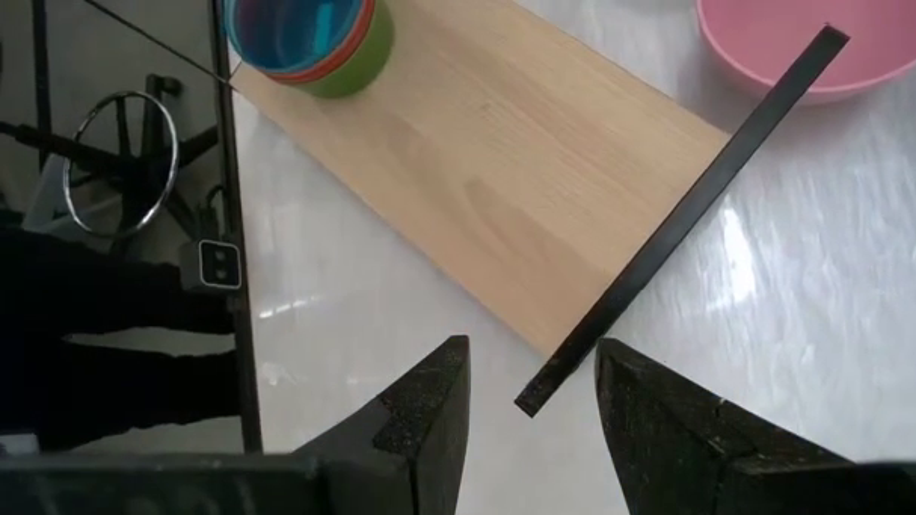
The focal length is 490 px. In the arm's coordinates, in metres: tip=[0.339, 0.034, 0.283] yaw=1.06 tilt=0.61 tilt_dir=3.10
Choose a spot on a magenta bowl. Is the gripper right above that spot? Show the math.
Magenta bowl: pixel (759, 32)
Spot straight below the gripper: (585, 357)
Offset right in the picture ≈ 0.119 m
Offset up in the picture ≈ 0.238 m
Picture right, in the arm's axes = (cos(yaw), sin(yaw)) = (cos(1.06), sin(1.06)) = (0.489, 0.872)
Picture up, in the arm's axes = (-sin(yaw), cos(yaw)) = (-0.872, 0.489)
Move = offset right × picture right + offset up × picture up = 0.119 × (0.489, 0.872) + 0.238 × (-0.872, 0.489) = (-0.149, 0.220) m
New position = tip + move = (0.339, 0.034) + (-0.149, 0.220) = (0.190, 0.254) m
Length of the move = √((-0.149)² + 0.220²) = 0.266 m
Lined up (within 0.02 m)? 0.266 ≥ 0.02, so no
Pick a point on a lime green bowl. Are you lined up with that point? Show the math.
Lime green bowl: pixel (347, 80)
Spot straight below the gripper: (585, 357)
Offset right in the picture ≈ -0.192 m
Offset up in the picture ≈ 0.219 m
Picture right, in the arm's axes = (cos(yaw), sin(yaw)) = (cos(1.06), sin(1.06)) = (0.489, 0.872)
Picture up, in the arm's axes = (-sin(yaw), cos(yaw)) = (-0.872, 0.489)
Move = offset right × picture right + offset up × picture up = -0.192 × (0.489, 0.872) + 0.219 × (-0.872, 0.489) = (-0.285, -0.060) m
New position = tip + move = (0.339, 0.034) + (-0.285, -0.060) = (0.054, -0.026) m
Length of the move = √((-0.285)² + (-0.060)²) = 0.291 m
Lined up (within 0.02 m)? 0.291 ≥ 0.02, so no
